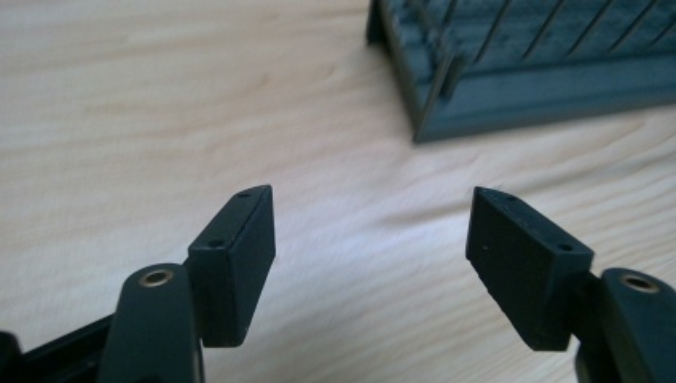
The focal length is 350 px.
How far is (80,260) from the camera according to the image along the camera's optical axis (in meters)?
0.14

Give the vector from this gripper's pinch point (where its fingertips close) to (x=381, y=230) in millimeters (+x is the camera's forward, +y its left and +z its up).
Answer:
(51, -11, -11)

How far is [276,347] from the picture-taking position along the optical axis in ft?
0.44

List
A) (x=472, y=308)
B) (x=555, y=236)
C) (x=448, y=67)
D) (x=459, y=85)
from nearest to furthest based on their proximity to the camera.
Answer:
(x=555, y=236) < (x=472, y=308) < (x=448, y=67) < (x=459, y=85)

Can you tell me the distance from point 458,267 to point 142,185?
0.15 meters

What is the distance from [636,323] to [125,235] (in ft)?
0.56

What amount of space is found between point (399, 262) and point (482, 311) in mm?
41

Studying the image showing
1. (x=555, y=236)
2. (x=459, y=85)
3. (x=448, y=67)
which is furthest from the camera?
(x=459, y=85)

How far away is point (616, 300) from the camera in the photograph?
0.06 metres

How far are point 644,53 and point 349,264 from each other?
0.25m

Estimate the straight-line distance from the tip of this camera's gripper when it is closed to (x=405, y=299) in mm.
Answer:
56

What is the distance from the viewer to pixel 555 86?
207 mm

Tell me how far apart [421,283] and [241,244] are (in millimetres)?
103

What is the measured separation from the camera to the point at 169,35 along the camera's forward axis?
0.732 ft

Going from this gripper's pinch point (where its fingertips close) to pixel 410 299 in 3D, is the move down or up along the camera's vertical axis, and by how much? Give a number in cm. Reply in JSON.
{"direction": "down", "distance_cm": 3.9}

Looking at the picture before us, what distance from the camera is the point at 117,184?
16.3cm

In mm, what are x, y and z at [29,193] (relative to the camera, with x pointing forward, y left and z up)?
(155, 140, -1)

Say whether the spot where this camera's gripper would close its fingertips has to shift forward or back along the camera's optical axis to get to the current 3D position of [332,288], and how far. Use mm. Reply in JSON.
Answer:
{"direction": "forward", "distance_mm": 34}

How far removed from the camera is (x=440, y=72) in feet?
0.57

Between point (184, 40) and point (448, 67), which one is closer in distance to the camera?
point (448, 67)

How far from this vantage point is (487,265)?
0.09m

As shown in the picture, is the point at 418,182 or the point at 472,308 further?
the point at 418,182

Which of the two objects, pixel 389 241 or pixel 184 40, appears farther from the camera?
pixel 184 40

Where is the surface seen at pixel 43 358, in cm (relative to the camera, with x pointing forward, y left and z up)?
(5.8, 5.0, -2.8)

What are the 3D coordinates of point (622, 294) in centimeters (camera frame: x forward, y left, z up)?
(5.9, -4.9, -1.8)

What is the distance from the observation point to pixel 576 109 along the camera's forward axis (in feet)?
0.69

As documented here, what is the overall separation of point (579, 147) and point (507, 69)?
0.07 metres
